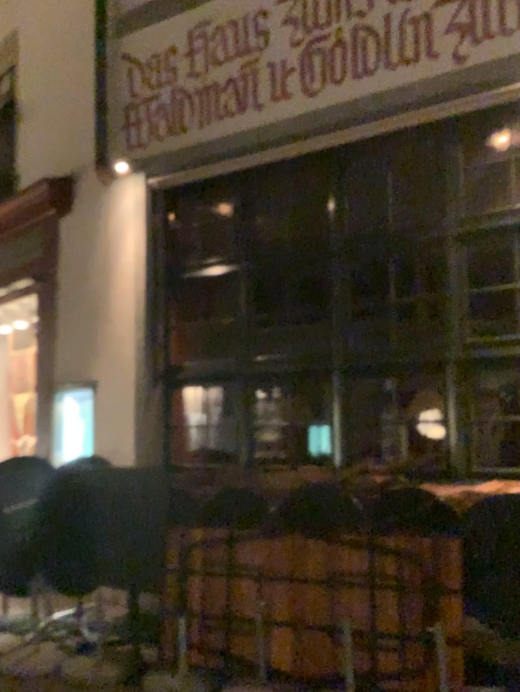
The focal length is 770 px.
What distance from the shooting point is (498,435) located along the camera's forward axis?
4.74 metres

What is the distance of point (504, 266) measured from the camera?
4.81 m

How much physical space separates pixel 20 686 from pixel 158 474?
144 cm

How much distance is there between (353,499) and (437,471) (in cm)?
84

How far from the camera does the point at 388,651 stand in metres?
3.84

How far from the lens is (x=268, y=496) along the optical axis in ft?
15.3

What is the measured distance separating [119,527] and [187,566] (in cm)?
68

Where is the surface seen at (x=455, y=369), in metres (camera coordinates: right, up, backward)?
(1.25, -0.15, -4.92)

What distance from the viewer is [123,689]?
412 centimetres

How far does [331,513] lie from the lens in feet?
13.7

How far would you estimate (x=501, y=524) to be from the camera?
3770mm

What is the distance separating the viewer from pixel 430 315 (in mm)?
5016

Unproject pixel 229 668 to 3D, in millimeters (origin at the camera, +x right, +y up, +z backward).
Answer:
(-169, -1785, -4205)

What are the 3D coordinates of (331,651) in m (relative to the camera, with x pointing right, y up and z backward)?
(0.37, -1.59, -3.97)

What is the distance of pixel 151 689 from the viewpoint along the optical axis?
13.4 ft

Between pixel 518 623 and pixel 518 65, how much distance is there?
3181 millimetres
